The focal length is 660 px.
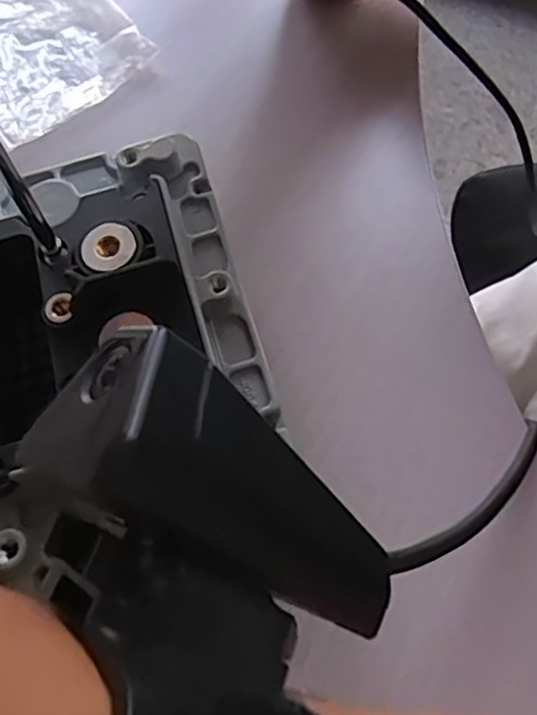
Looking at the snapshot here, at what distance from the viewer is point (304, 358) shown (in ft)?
0.872

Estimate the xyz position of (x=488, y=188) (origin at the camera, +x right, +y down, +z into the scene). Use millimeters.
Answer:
(200, -155, 596)

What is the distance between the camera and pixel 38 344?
9.38 inches

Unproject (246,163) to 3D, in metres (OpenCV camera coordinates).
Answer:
(-0.011, -0.092, 0.305)

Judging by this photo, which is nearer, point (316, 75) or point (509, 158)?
point (316, 75)

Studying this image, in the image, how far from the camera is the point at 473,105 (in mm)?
1216

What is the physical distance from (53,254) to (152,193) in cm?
4.0

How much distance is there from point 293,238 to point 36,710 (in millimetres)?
232

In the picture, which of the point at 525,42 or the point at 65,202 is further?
the point at 525,42

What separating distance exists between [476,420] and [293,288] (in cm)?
8.8

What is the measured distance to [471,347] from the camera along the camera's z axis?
265 mm

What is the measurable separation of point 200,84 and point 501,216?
346 mm

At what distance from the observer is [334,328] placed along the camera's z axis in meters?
0.270

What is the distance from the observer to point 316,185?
30.0 cm

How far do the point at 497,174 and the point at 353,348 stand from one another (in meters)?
0.409

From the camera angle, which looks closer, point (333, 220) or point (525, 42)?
point (333, 220)

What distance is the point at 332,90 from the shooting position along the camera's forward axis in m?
0.318

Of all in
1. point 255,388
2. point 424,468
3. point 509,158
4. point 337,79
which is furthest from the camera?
point 509,158

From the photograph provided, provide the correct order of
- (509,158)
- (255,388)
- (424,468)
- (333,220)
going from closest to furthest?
1. (255,388)
2. (424,468)
3. (333,220)
4. (509,158)

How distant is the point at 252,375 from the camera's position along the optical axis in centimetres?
22.2

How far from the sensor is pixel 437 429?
25.4cm

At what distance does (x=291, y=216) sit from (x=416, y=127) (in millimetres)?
76

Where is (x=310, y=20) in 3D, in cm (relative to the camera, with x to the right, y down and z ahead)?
(2.2, -17.9, 33.4)
